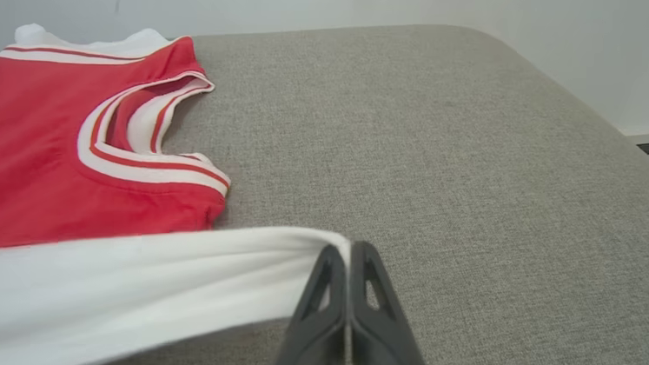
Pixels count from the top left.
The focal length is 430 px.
please estimate depth for point x=450, y=233
Measure in millimetres.
=> 216 millimetres
Which object, point x=281, y=27 or point x=311, y=33, has more distance to the camera?
=> point x=281, y=27
Point x=486, y=237 and point x=569, y=122: which one is nearer to the camera?
=> point x=486, y=237
What's the straight distance from point x=569, y=122 over to point x=450, y=233? Measure in millimetres.
=> 160 millimetres
